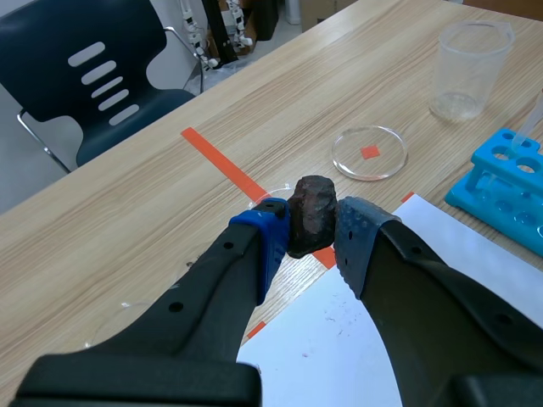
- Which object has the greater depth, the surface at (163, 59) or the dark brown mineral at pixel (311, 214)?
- the surface at (163, 59)
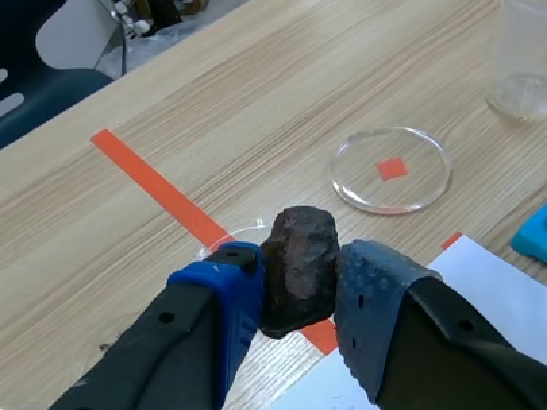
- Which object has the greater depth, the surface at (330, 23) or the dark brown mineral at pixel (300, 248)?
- the surface at (330, 23)
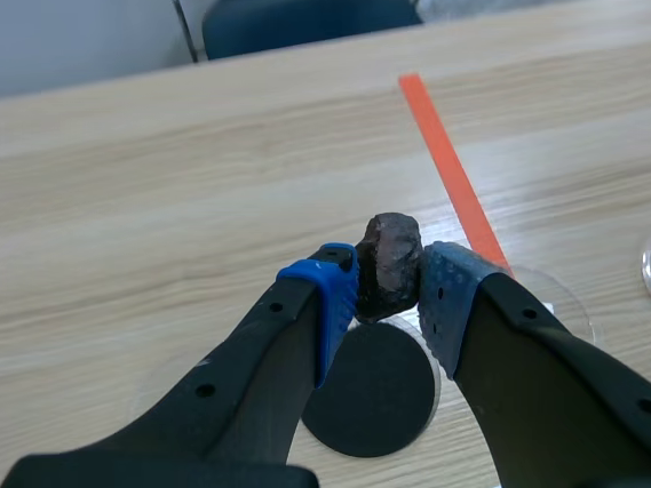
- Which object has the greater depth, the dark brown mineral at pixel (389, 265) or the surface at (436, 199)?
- the surface at (436, 199)
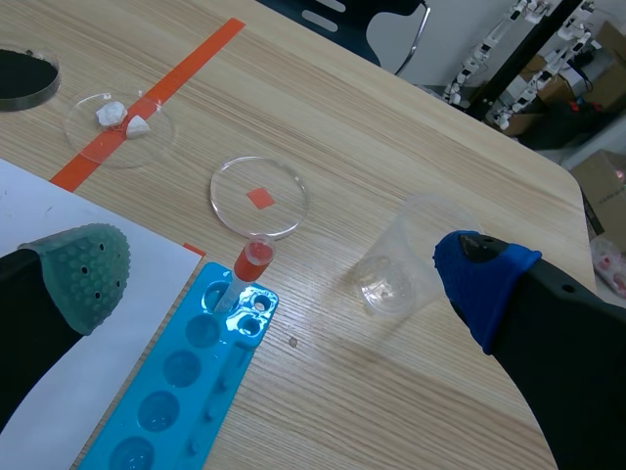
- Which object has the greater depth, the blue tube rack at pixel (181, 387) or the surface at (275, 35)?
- the surface at (275, 35)
